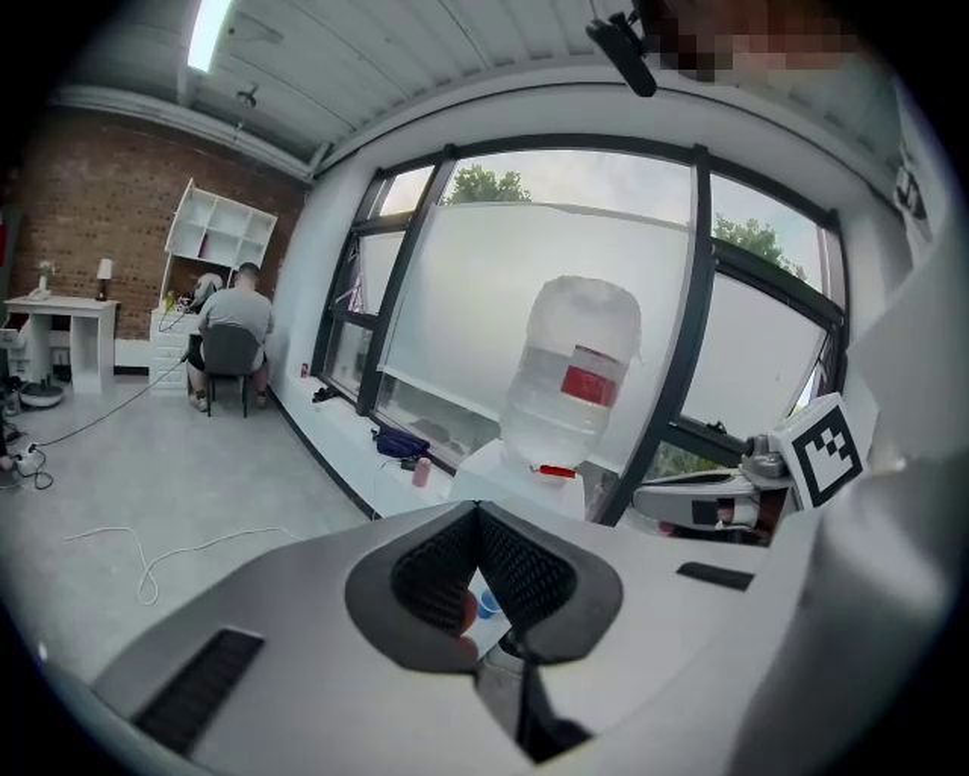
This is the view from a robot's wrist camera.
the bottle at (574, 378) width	23cm.
